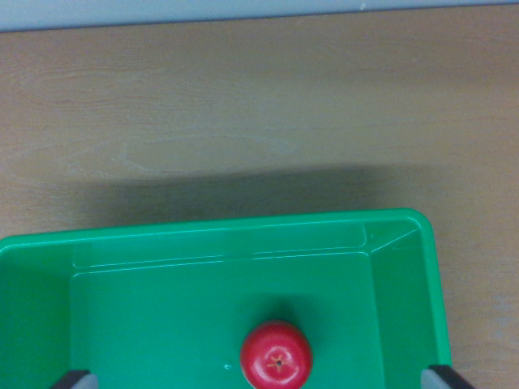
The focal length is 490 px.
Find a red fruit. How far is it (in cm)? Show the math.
Location: (276, 352)
Edge pixels: (241, 354), (311, 354)
Apparent span = 311 - 241 = 70 px
Real span ~ 7.2 cm
Depth = focal length * real span / apparent span = 490 * 7.2 / 70 = 50.4 cm
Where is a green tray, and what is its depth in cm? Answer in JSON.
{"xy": [144, 305], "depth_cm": 56.6}
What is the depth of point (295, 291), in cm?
57.2
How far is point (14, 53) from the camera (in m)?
0.61
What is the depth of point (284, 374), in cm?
49.1
